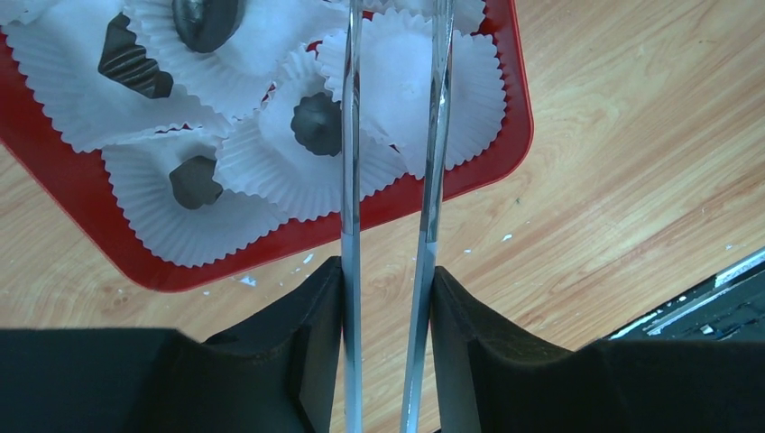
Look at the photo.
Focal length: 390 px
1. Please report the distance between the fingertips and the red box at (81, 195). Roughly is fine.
13 cm.
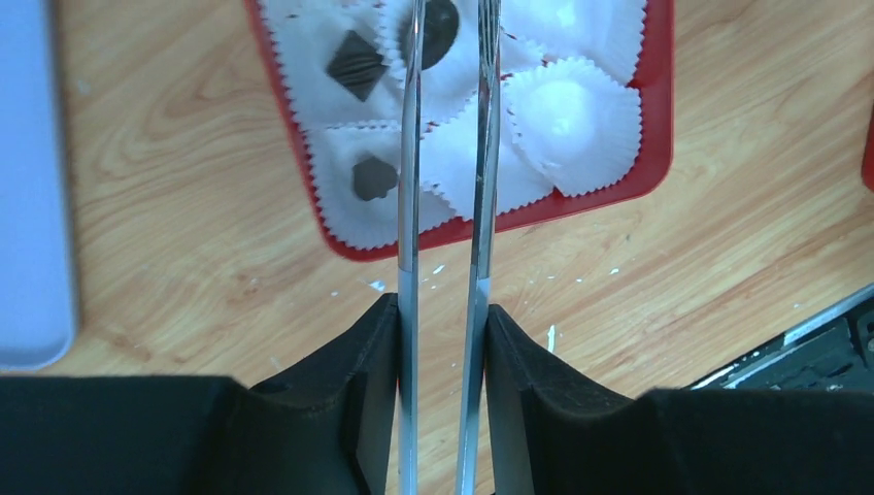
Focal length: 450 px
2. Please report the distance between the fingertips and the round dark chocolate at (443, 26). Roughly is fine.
15 cm.
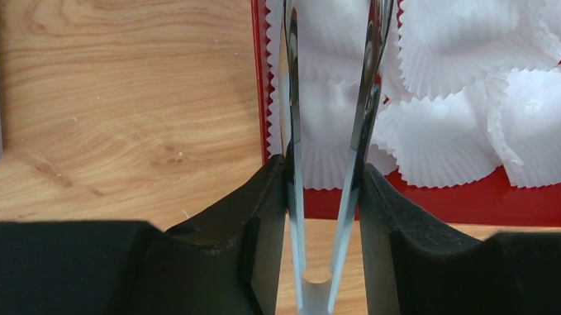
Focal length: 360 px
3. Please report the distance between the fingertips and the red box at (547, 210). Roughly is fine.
13 cm.
